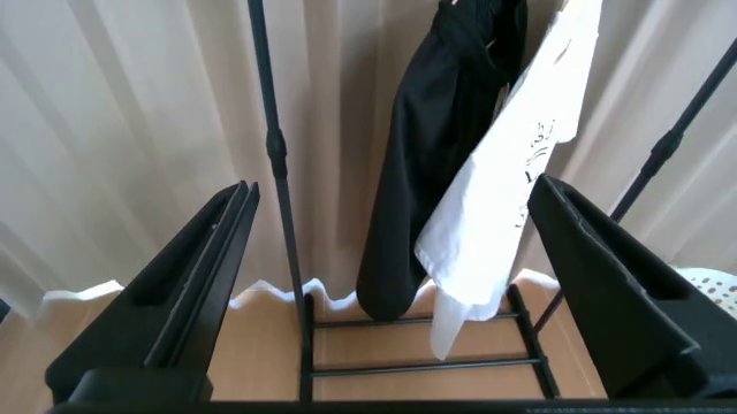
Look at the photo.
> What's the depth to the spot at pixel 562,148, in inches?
roughly 36.1 in
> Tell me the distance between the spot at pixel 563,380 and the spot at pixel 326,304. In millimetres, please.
roughly 824 mm
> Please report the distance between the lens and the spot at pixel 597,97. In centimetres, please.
roughly 79.5 cm
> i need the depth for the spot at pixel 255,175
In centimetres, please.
roughly 91.1 cm
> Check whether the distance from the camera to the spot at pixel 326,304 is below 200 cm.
yes
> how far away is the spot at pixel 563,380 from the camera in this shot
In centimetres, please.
roughly 118.5 cm
